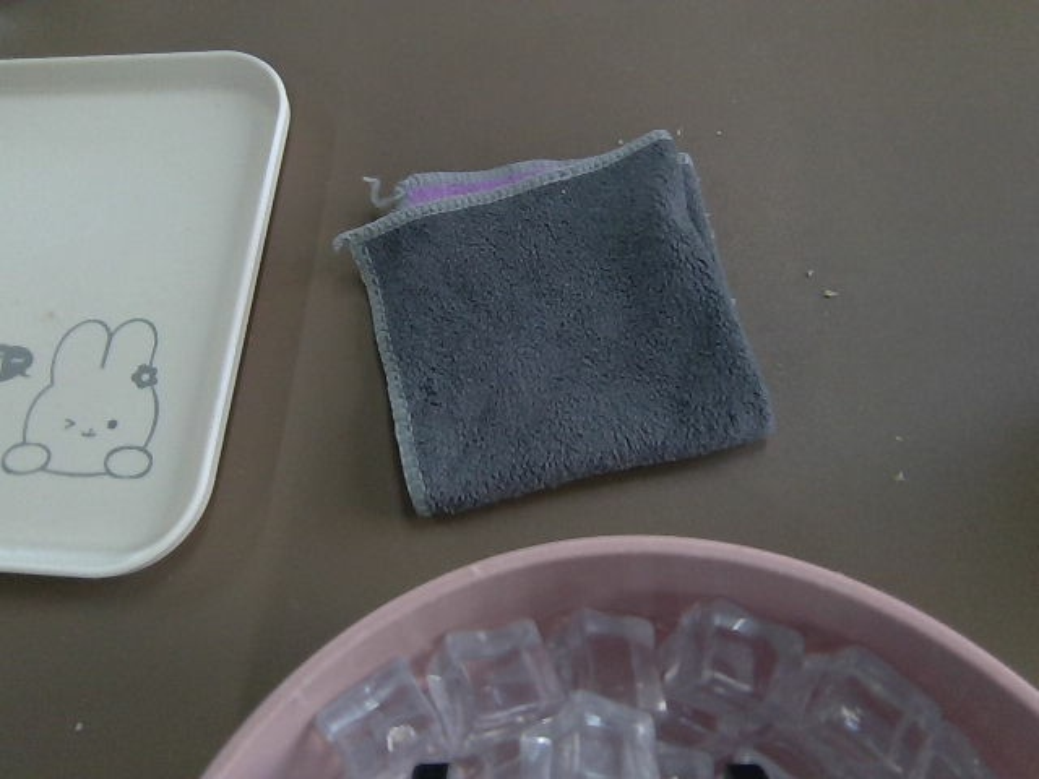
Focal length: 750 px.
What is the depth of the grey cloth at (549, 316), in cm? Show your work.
Physical size ≈ 12.3 cm
Endpoints: (381, 359), (722, 274)
Size in pixels = sqrt((722 - 381)^2 + (359 - 274)^2) = 351 px
Distance = focal length * physical size / size in pixels = 750 * 12.3 / 351 = 26.3 cm
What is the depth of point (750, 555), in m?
0.156
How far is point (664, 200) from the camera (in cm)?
26.5
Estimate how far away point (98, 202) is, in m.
0.317
